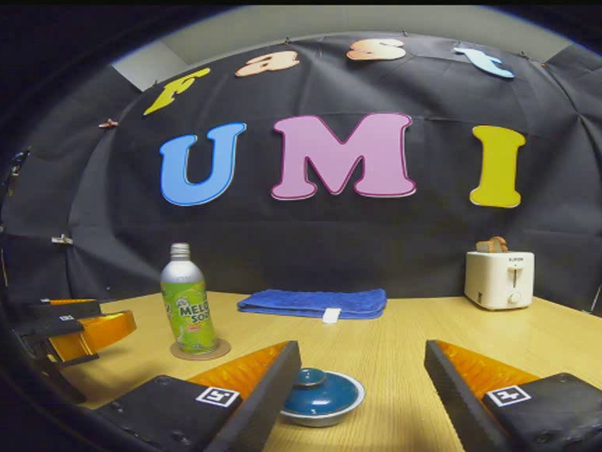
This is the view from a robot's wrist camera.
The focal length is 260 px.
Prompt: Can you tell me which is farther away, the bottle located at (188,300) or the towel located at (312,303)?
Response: towel

